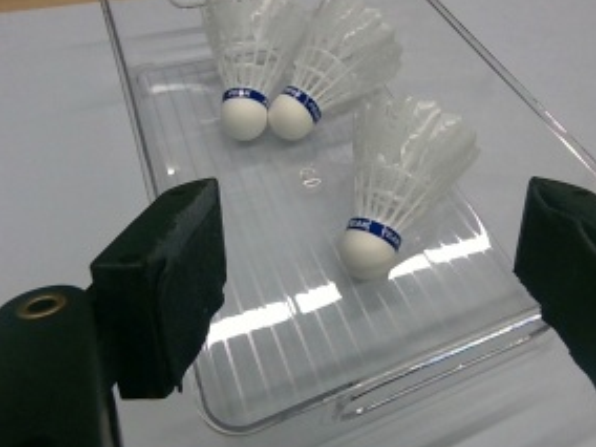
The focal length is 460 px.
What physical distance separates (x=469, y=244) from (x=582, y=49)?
0.232 metres

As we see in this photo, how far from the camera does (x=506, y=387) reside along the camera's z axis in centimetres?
18.6

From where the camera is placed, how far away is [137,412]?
0.596ft

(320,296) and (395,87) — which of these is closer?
(320,296)

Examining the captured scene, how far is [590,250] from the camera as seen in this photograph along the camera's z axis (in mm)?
79

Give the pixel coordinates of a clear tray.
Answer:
(259, 347)

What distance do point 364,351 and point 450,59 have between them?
234 millimetres

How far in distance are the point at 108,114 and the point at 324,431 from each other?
0.713 feet

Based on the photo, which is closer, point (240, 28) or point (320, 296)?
point (320, 296)

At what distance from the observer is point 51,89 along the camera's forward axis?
294 millimetres

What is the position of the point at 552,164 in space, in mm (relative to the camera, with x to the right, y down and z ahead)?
(155, -36, 264)

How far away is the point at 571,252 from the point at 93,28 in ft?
1.144

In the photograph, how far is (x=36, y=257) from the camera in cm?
22.2

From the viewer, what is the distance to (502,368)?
190 mm

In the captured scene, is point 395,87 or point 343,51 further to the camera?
point 395,87

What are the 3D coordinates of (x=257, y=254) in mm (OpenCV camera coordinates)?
(-19, 15, 221)

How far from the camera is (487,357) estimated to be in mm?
193

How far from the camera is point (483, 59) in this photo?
0.326m
